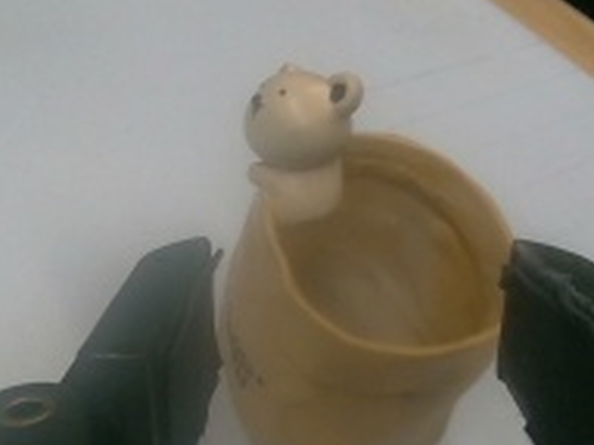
<question>Estimate depth: point x=480, y=172.
1: 32.4 cm
2: 5.0 cm
3: 17.4 cm
4: 9.4 cm</question>
<answer>1: 32.4 cm</answer>
<question>Guess how far point x=564, y=306 is from the lens.
1: 8.4 cm
2: 34.7 cm
3: 17.1 cm</question>
<answer>1: 8.4 cm</answer>
<question>What's the camera's distance to point x=91, y=374?
1: 7.2 cm
2: 11.7 cm</question>
<answer>1: 7.2 cm</answer>
